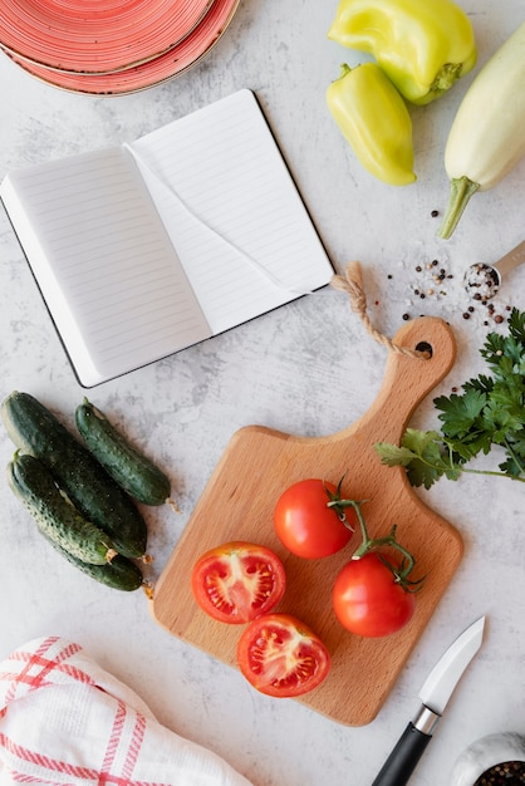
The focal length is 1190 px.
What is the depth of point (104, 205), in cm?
79.5
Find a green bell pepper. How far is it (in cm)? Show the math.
Position in the image: (374, 122)
Endpoints: (346, 64), (405, 185)
Apparent size = √((405 - 346)² + (185 - 64)²) = 135 px
Actual size ≈ 8.8 cm
Depth = focal length × actual size / apparent size = 1190 × 8.8 / 135 = 77.6 cm
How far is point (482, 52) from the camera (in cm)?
80.4
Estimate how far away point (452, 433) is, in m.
0.788
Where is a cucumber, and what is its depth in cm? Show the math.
Position in the image: (121, 457)
Endpoints: (77, 407), (163, 502)
Apparent size = √((163 - 77)² + (502 - 407)²) = 128 px
Actual size ≈ 8.8 cm
Depth = focal length × actual size / apparent size = 1190 × 8.8 / 128 = 81.8 cm
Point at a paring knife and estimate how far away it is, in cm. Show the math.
Position in the image: (431, 707)
Endpoints: (387, 785), (481, 617)
Apparent size = √((481 - 387)² + (785 - 617)²) = 193 px
Actual size ≈ 13.2 cm
Depth = focal length × actual size / apparent size = 1190 × 13.2 / 193 = 81.4 cm
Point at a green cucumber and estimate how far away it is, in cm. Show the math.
Position in the image: (57, 511)
Endpoints: (10, 461), (103, 564)
Apparent size = √((103 - 10)² + (564 - 461)²) = 139 px
Actual size ≈ 9.2 cm
Depth = focal length × actual size / apparent size = 1190 × 9.2 / 139 = 78.8 cm
